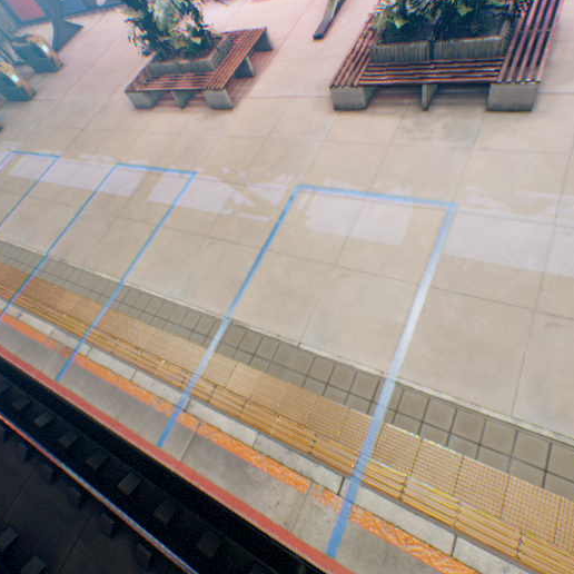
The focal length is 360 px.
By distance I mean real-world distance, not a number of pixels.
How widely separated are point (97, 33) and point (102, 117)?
7.86m

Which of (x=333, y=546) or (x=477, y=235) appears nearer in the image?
(x=333, y=546)

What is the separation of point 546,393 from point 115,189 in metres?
10.4

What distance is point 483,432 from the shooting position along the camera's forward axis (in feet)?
14.3

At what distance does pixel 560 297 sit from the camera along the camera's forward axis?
4.85 m

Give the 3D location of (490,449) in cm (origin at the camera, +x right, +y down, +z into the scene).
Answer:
(247, 199, 426)

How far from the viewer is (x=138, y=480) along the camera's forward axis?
6.73 meters

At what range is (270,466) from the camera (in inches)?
196

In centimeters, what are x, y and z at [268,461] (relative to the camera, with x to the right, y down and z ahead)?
(-26, 250, 502)

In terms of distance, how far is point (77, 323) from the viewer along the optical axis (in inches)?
302

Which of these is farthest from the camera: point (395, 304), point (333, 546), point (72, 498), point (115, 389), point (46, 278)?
point (46, 278)

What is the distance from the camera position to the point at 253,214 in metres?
7.59

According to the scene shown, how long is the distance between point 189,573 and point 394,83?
30.9ft

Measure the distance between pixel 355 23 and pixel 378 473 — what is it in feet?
36.5

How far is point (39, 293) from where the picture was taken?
8624mm

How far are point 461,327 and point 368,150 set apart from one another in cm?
421

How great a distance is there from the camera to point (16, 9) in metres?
20.5

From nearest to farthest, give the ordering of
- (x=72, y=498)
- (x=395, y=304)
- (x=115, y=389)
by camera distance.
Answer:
(x=395, y=304) → (x=115, y=389) → (x=72, y=498)

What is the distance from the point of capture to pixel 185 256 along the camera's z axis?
7.61 m

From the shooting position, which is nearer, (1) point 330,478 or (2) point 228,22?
(1) point 330,478

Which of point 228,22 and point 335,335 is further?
point 228,22

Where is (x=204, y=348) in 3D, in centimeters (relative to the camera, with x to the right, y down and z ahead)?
(-147, 111, 631)

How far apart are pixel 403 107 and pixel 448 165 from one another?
6.72ft
